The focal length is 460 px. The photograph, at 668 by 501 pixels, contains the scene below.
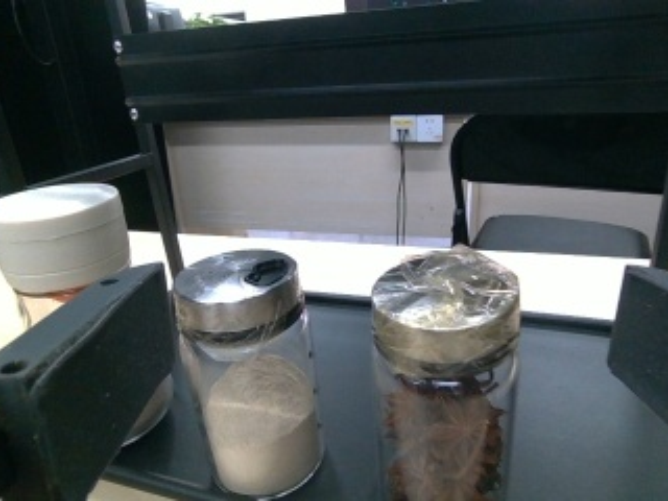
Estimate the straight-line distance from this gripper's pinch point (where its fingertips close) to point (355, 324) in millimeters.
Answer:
280

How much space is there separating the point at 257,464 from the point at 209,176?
180.7 cm

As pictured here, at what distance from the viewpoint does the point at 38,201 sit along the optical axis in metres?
0.23

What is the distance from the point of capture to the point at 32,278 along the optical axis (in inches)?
8.65

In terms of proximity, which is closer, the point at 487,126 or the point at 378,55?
the point at 378,55

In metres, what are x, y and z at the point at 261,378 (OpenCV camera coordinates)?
(-0.033, 0.059, 0.211)

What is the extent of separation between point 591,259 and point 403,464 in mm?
398

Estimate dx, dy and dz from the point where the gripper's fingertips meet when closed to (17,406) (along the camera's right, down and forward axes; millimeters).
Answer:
(-51, 12, -55)

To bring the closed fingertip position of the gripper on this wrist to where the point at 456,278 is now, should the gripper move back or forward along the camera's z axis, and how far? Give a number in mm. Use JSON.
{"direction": "forward", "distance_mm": 69}

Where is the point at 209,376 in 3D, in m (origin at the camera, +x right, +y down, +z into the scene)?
(-0.057, 0.058, 0.211)

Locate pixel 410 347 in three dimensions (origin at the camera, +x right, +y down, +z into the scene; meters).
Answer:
(0.028, 0.036, 0.169)

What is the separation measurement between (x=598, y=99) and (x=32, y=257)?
1.050 ft

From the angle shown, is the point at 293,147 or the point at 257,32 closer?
the point at 257,32

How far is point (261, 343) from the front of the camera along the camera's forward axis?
0.668 ft

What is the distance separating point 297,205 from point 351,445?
1624 mm

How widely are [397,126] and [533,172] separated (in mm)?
742

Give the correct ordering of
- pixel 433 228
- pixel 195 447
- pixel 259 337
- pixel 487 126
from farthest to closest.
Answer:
pixel 433 228
pixel 487 126
pixel 195 447
pixel 259 337

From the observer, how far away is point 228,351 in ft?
0.67

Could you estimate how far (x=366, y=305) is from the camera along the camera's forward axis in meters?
0.41

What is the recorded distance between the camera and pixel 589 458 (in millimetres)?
245

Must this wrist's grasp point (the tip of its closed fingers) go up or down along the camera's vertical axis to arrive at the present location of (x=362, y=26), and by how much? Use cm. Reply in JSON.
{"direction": "up", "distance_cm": 15.5}

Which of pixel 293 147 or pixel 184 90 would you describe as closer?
pixel 184 90

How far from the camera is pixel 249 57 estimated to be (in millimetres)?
335

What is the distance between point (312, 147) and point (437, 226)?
0.57 meters

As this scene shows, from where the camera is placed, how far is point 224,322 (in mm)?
197

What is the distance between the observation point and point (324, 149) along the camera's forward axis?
1733mm

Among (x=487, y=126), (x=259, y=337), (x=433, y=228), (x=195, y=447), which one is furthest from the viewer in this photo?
(x=433, y=228)
